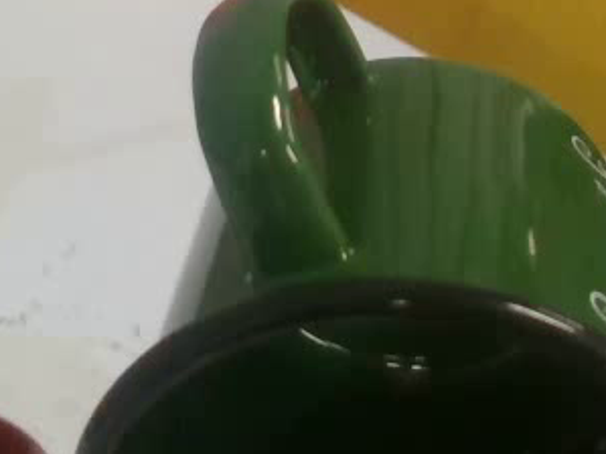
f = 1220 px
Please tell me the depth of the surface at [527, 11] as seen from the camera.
1042 millimetres
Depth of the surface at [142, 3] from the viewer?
666 millimetres
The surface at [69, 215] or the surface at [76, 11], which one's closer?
the surface at [69, 215]
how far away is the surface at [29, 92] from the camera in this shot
610 millimetres
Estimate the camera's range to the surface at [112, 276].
546 millimetres
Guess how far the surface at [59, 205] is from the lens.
566 millimetres
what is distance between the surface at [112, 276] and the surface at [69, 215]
38 millimetres
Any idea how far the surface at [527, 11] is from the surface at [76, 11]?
503 millimetres
